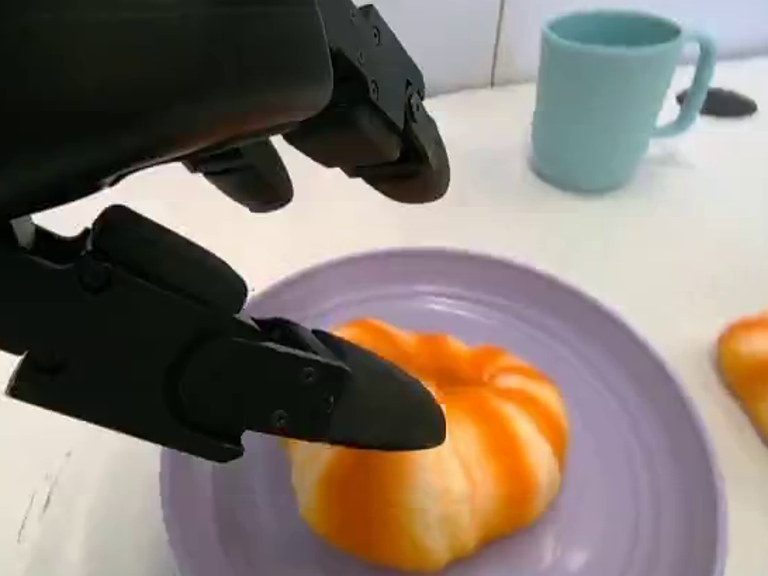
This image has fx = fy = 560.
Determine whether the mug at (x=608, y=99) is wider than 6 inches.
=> No
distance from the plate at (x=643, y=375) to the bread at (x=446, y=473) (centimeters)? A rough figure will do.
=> 11 centimeters
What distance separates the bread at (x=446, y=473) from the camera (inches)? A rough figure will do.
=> 7 inches
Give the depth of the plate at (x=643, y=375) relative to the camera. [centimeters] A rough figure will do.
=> 23 centimeters
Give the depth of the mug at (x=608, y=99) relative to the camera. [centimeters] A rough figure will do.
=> 31 centimeters
